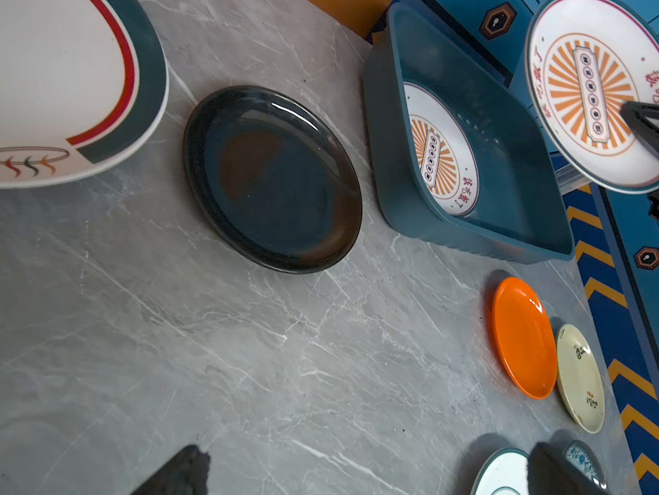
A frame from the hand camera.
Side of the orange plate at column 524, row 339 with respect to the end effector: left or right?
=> Right.
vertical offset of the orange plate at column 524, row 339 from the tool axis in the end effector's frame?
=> 198 mm down.
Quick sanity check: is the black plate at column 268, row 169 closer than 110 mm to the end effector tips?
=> No.
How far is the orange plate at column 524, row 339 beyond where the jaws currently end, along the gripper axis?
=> About 312 mm.
